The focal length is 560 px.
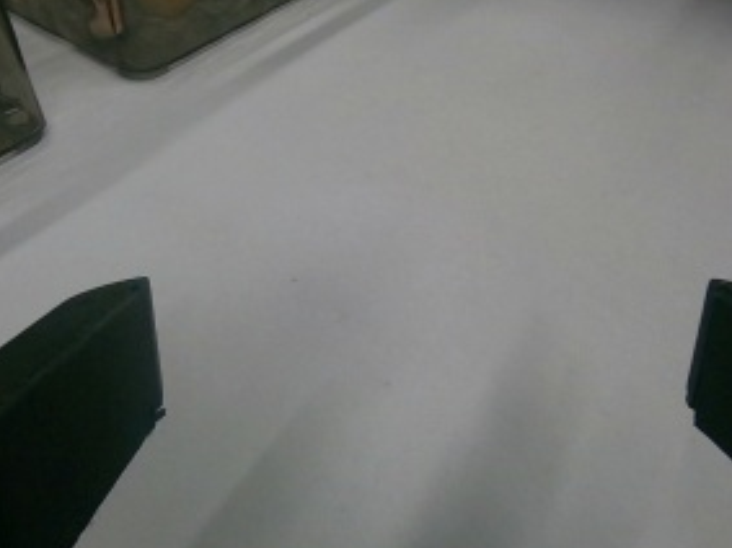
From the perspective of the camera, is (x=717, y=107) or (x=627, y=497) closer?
(x=627, y=497)

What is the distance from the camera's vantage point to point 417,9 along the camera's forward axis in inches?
10.72

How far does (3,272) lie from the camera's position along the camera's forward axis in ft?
0.491

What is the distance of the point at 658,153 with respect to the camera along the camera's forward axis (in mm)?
224

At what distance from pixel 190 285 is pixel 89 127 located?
77mm

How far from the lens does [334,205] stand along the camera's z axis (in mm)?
181

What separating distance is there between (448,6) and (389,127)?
0.111m

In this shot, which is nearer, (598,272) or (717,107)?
(598,272)

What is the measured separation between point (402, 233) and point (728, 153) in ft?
0.510

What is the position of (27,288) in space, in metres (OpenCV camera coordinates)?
(-0.089, 0.004, 0.148)

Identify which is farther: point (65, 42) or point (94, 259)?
point (65, 42)

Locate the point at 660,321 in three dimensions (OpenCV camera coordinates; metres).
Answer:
(0.090, 0.015, 0.170)

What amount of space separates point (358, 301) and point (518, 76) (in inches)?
5.81

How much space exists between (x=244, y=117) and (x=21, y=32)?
0.323 ft

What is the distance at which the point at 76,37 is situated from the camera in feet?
0.678

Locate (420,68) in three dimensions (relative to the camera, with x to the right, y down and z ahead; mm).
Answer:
(24, -89, 240)

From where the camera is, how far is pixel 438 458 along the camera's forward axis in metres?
0.134

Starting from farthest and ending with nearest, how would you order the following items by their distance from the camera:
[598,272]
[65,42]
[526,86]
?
1. [526,86]
2. [65,42]
3. [598,272]

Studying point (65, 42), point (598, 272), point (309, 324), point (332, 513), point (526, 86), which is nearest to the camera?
point (332, 513)

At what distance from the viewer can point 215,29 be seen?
0.221 m

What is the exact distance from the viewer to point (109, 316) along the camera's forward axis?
0.074 m

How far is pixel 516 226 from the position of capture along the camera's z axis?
0.612ft

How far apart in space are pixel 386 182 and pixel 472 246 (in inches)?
1.48
